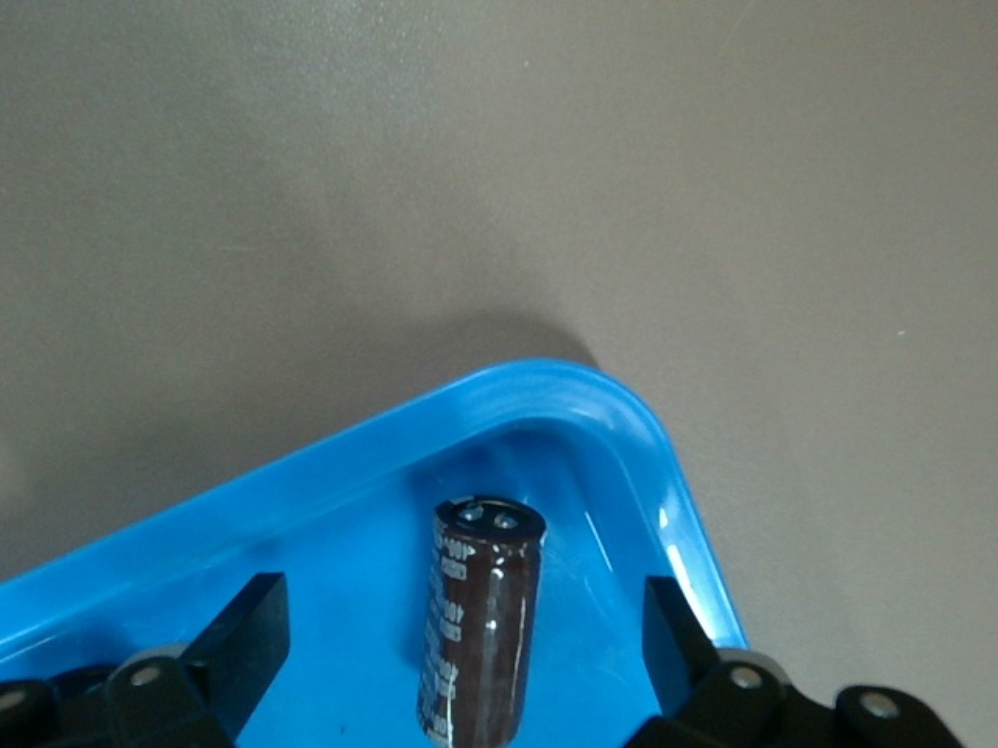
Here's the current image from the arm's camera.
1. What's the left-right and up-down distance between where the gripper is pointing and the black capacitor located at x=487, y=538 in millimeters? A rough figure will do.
right by 6 mm / up by 27 mm
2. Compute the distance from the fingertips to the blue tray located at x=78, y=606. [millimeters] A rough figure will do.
~91 mm
